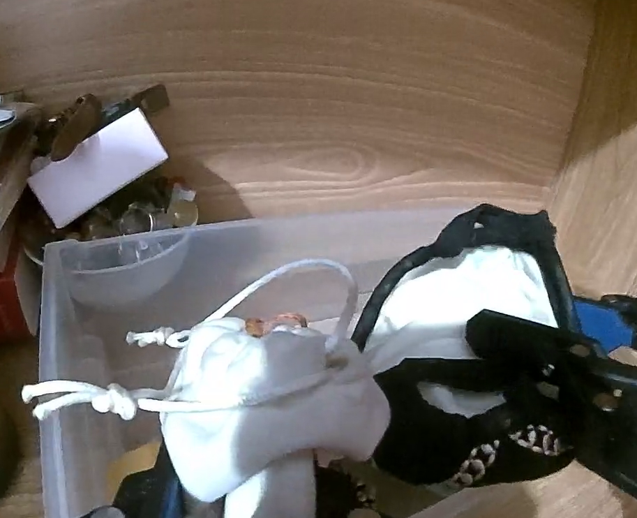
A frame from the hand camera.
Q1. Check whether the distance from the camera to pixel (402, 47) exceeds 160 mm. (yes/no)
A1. yes

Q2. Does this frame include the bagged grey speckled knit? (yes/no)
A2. no

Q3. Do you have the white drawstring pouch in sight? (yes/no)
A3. yes

